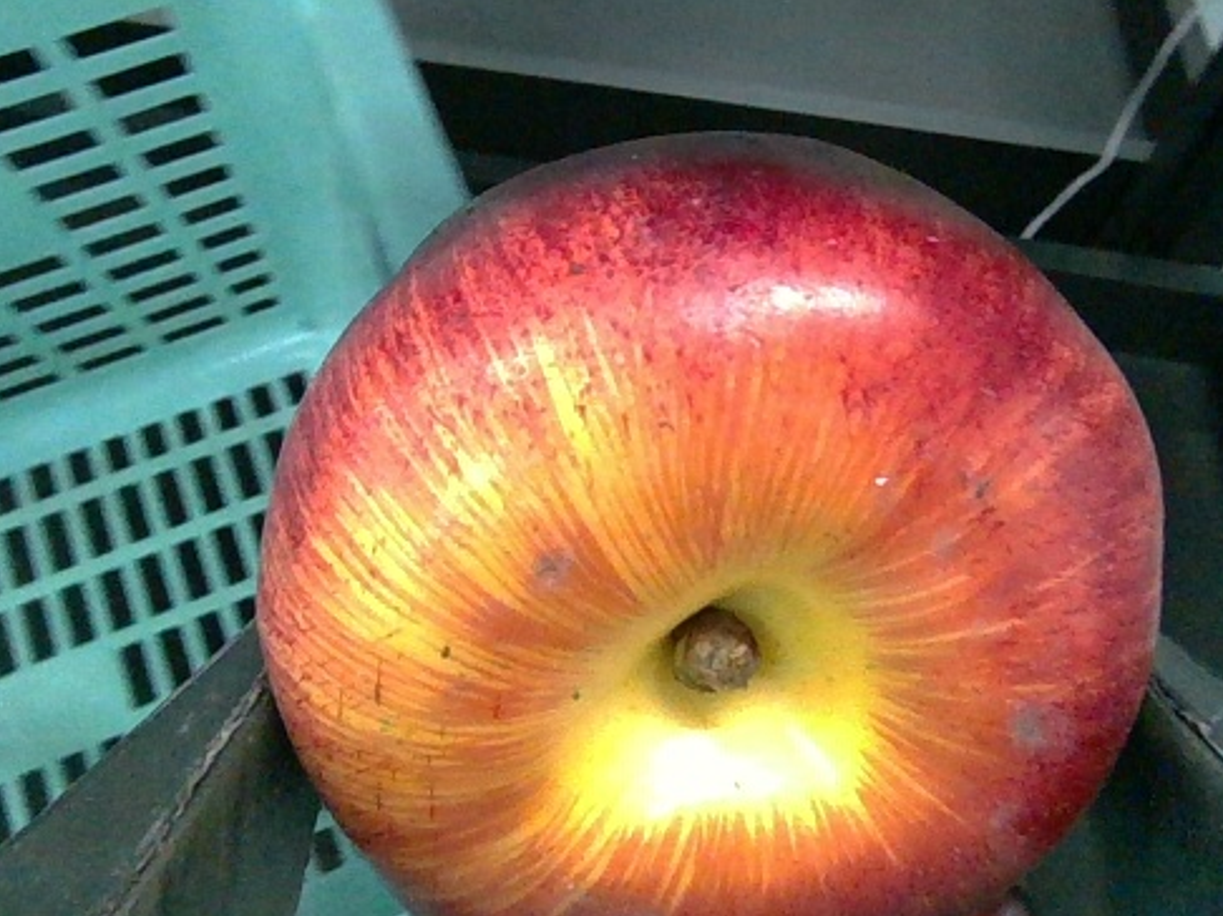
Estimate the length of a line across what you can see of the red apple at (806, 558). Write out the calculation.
True size ≈ 6.5 cm
Opposite edges: (262, 558), (1158, 558)
Size in pixels = 1158 - 262 = 896 px
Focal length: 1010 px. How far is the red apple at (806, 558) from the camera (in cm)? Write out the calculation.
Distance from the camera = focal length * true size / size in pixels = 1010 * 6.5 / 896 = 7.3 cm
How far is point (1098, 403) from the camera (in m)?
0.07
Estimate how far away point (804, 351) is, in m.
0.06
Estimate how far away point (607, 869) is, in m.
0.07
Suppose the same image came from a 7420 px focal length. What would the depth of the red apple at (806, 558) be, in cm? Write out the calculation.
Distance from the camera = focal length * true size / size in pixels = 7420 * 6.5 / 896 = 53.8 cm
